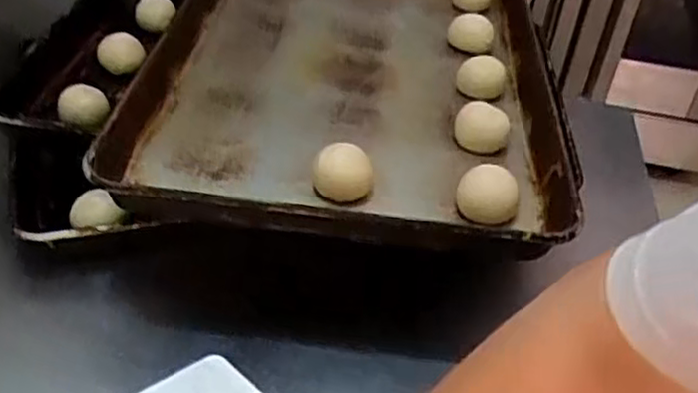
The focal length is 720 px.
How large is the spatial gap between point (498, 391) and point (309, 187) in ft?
1.054

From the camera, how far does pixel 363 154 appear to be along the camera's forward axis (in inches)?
25.93

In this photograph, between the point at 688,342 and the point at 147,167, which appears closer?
the point at 688,342

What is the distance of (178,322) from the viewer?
0.651m

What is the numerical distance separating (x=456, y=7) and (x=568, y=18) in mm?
1046

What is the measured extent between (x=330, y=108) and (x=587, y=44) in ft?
5.010

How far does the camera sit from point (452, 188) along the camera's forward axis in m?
0.657

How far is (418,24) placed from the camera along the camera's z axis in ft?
3.139

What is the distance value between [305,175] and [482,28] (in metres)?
0.364

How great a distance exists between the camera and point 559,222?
648 millimetres

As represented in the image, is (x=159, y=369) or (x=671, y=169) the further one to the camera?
(x=671, y=169)

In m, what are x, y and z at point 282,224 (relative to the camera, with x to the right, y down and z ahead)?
(-0.054, 0.023, 0.585)

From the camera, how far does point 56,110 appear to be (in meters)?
0.807

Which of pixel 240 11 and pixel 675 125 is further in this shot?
pixel 675 125

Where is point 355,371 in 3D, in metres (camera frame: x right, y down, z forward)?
(0.006, 0.149, 0.616)

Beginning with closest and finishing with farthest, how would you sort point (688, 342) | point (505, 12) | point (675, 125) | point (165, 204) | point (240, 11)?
point (688, 342)
point (165, 204)
point (240, 11)
point (505, 12)
point (675, 125)

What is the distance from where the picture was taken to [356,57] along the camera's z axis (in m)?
0.886

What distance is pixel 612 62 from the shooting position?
202.1 centimetres

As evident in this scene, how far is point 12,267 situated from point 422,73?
48.5cm

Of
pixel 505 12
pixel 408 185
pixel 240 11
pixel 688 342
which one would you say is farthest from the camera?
pixel 505 12

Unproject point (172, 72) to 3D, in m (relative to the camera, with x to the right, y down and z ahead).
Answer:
(-0.193, -0.135, 0.790)

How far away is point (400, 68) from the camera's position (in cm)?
85.4

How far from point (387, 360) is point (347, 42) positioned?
1.398 ft
